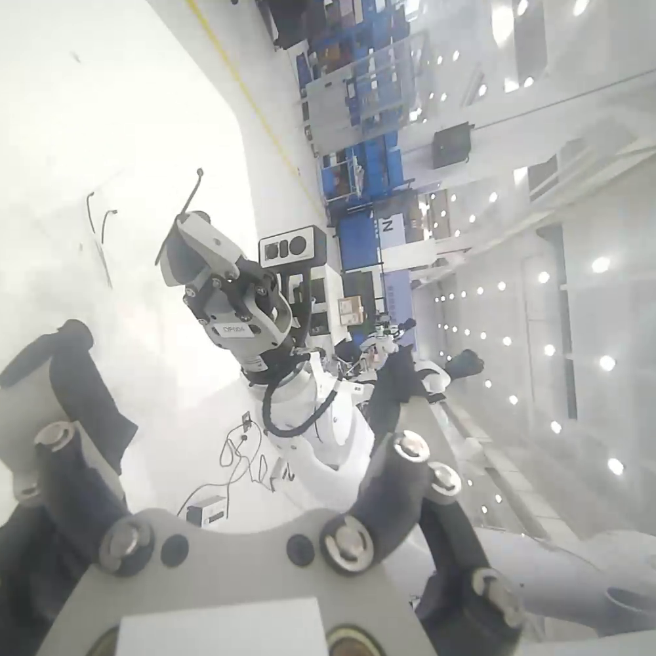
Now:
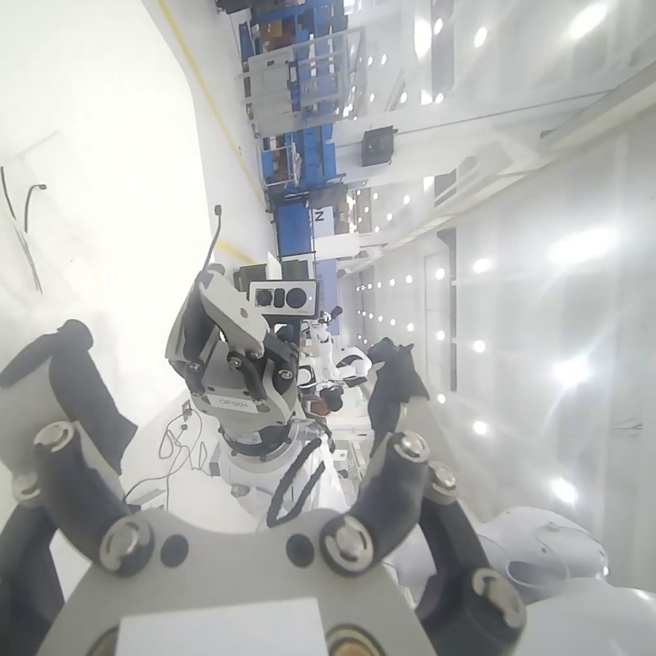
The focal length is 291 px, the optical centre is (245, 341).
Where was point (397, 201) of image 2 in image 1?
[481, 200]
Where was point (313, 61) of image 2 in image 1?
[374, 74]
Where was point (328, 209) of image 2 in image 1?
[397, 218]
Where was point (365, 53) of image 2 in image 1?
[432, 54]
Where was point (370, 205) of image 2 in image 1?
[448, 208]
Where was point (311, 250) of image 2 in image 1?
[378, 261]
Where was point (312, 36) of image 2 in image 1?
[371, 50]
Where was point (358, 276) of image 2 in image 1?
[437, 286]
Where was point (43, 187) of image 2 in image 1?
[115, 212]
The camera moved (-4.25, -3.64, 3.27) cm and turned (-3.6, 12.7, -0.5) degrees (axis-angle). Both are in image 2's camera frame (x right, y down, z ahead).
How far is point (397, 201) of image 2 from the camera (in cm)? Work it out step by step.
Match in image 1: (481, 200)
Lens distortion: small
Without the rotation = (481, 200) rotated by (3.6, -12.7, 0.5) degrees = (395, 200)
Disparity in x = 395 - 397 = -2 px, too small to triangulate
Depth ≈ 599.9 cm
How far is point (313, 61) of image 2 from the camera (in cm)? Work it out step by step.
Match in image 1: (374, 74)
Lens distortion: small
Without the rotation = (374, 74) rotated by (3.6, -12.7, 0.5) degrees = (310, 61)
Disparity in x = 310 - 313 = -3 px, too small to triangulate
Depth ≈ 414.0 cm
